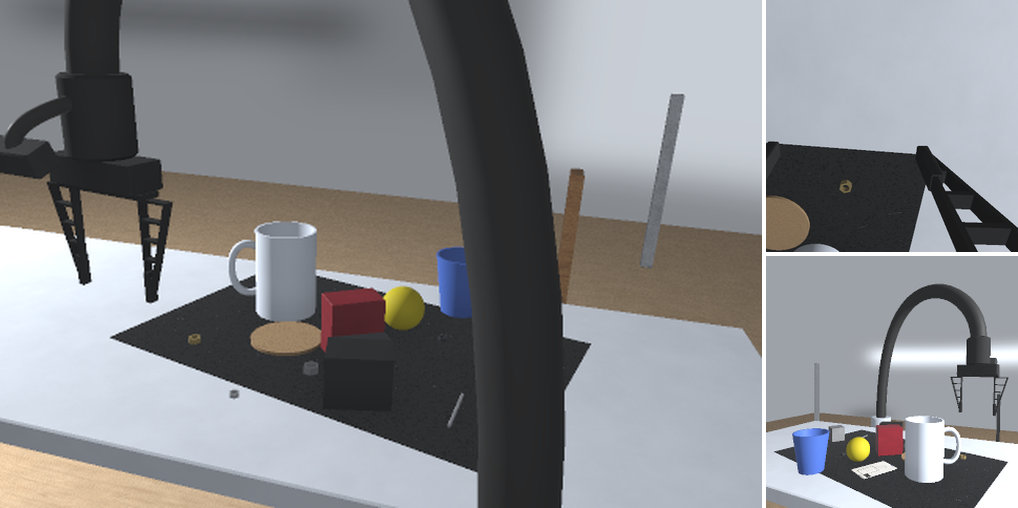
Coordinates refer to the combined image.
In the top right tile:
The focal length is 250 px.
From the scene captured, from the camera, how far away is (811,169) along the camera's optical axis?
270 millimetres

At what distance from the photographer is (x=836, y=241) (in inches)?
12.59

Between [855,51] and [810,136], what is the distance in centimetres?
10.0

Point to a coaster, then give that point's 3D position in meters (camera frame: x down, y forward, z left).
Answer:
(774, 223), at (0.122, 0.291, 0.147)

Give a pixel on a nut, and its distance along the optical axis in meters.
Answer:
[843,188], 0.282 meters

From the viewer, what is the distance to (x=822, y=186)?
28.2cm

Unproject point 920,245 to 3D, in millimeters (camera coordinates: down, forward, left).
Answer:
(160, 340, -36)

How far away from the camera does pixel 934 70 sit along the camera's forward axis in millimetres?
244

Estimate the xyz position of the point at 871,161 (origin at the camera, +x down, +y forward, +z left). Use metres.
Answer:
(0.040, 0.275, 0.023)

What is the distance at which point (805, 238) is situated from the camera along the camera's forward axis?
1.006ft

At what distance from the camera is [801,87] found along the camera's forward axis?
23.2 cm

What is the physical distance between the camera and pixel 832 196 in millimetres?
289

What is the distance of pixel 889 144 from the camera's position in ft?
0.888

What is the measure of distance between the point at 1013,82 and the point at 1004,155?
0.082 m
